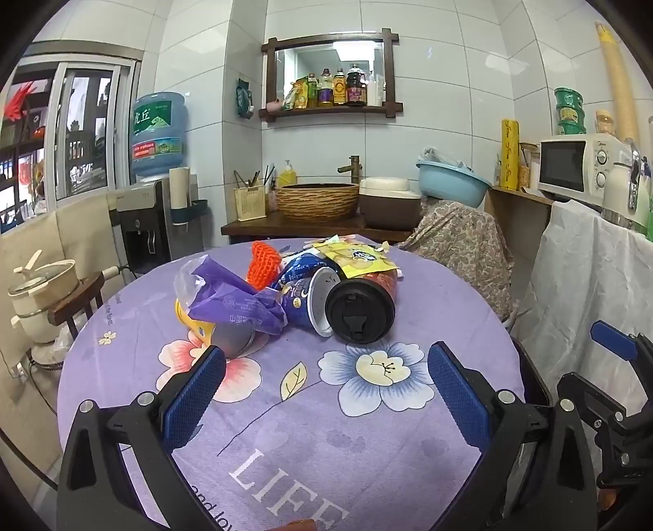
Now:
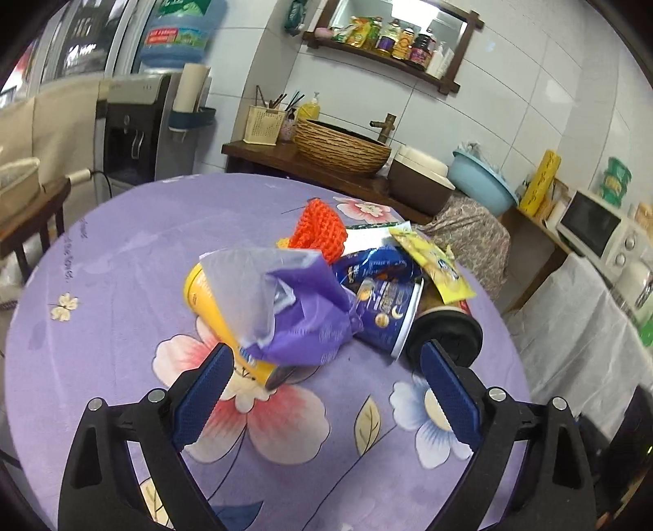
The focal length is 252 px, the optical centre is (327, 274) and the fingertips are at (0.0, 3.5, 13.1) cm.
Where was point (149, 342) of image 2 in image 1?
[158, 347]
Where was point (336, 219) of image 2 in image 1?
[269, 250]
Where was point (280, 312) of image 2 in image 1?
[199, 291]
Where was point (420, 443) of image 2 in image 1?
[345, 395]
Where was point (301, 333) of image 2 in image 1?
[210, 300]
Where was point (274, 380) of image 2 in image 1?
[231, 355]
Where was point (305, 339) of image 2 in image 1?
[212, 303]
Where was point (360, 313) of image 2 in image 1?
[284, 302]
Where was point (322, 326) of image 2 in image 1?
[224, 297]
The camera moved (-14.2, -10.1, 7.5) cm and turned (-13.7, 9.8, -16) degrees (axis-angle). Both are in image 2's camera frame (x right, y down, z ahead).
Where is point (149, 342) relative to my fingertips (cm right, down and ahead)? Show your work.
Same point in image 1: (158, 347)
Lens distortion: too large to triangulate
Depth by eye ≈ 18.0 cm
Right of the camera ≈ -16.1 cm
Down from the camera ≈ 6.2 cm
From the fingertips = (right, down, depth) − fingertips = (-16.1, 6.2, 18.0) − (0.0, 3.5, 13.1) = (-16.1, 2.7, 4.9) cm
If I closed now, would that point be between the fingertips? no
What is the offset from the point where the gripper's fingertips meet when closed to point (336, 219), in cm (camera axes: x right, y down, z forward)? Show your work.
Same point in image 1: (269, 250)
Lens distortion: small
Corrected for the turn = (269, 250) rotated by (13.7, -9.8, 16) degrees = (236, 160)
Shift in x = 236 − 336 = -100 px
Pixels from centre = 236 − 327 = -91 px
Depth = (focal length × move right − pixels from centre × move ahead) ÷ shift = (252 × (-14.2) − (-91) × 7.5) ÷ (-100) = (-3578.4 − (-682.5)) ÷ (-100) = -2895.9 ÷ (-100) = 29.0 cm
Right of the camera = (x − centre x) × depth ÷ focal length = (336 − 327) × 29.0 ÷ 252 = 1.0 cm
Down from the camera = (y − centre y) × depth ÷ focal length = (219 − 274) × 29.0 ÷ 252 = -6.3 cm
From the fingertips = (right, down, depth) − fingertips = (1.0, -6.3, 29.0) − (0.0, 3.5, 13.1) = (1.0, -9.8, 15.9) cm
If I closed now, would that point be between the fingertips? no
